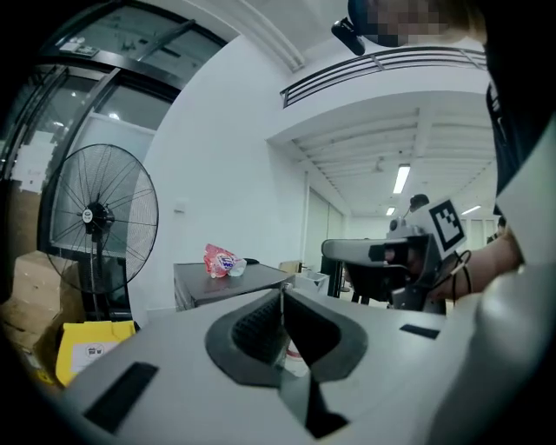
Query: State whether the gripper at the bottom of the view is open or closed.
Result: The gripper's fingertips appear to be together, so it looks closed.
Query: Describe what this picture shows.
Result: A wide-angle view over a white table in a bright indoor space shows dark gripper fingers in front, a large standing fan and cardboard boxes on the left, and a person with a handheld device on the right.
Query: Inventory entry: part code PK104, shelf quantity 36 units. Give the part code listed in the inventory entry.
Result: The part code listed is PK104.
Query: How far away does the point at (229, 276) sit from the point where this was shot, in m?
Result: 0.637
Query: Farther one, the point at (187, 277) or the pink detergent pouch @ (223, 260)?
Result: pink detergent pouch @ (223, 260)
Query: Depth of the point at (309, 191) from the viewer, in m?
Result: 2.936
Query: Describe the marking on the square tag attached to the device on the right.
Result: Black and white blocky marker pattern
